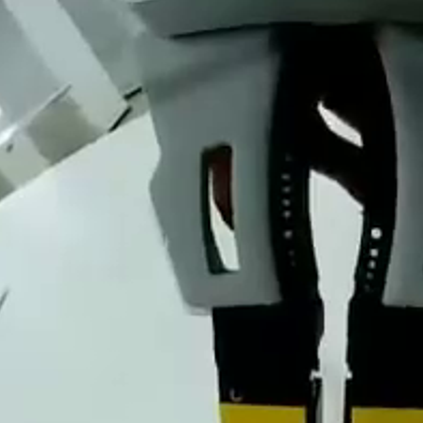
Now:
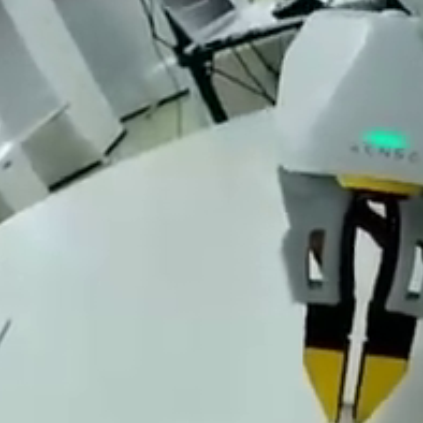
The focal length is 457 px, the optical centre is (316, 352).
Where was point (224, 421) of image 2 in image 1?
hidden
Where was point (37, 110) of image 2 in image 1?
[39, 93]
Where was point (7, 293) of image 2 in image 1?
[4, 265]
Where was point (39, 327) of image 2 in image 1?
[33, 294]
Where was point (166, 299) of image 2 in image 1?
[159, 252]
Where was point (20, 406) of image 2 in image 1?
[12, 375]
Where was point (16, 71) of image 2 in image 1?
[14, 56]
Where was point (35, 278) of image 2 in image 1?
[31, 247]
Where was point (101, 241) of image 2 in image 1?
[97, 203]
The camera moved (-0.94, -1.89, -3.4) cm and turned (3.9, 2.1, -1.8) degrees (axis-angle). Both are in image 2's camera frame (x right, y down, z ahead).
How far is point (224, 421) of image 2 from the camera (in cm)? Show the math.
Match in image 1: hidden, so can't triangulate
Depth ≈ 31.7 cm
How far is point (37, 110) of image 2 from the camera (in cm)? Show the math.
Match in image 1: (39, 93)
Lens distortion: too large to triangulate
Depth ≈ 365.0 cm
